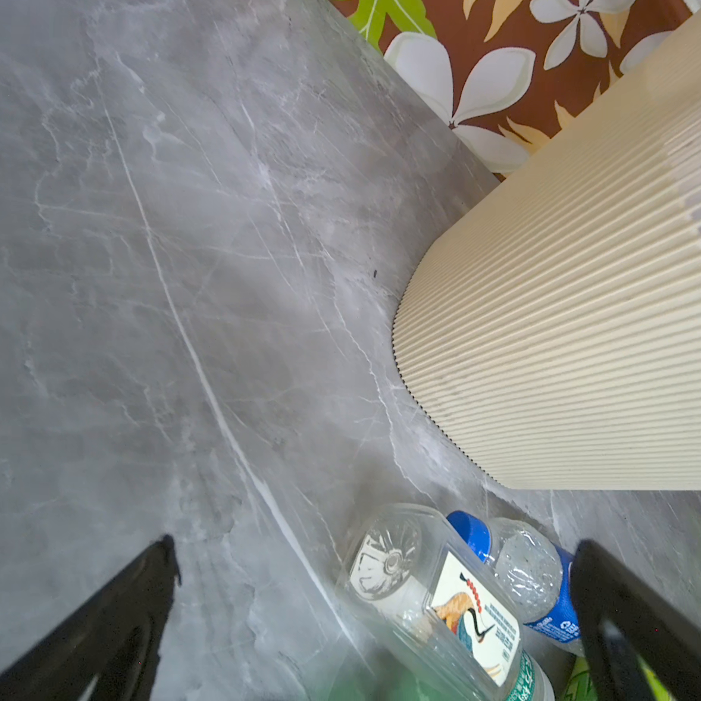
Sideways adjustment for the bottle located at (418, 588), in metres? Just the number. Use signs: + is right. 0.024
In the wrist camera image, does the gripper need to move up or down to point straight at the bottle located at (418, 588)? down
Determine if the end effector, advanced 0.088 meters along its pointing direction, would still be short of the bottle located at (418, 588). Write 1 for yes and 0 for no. 0
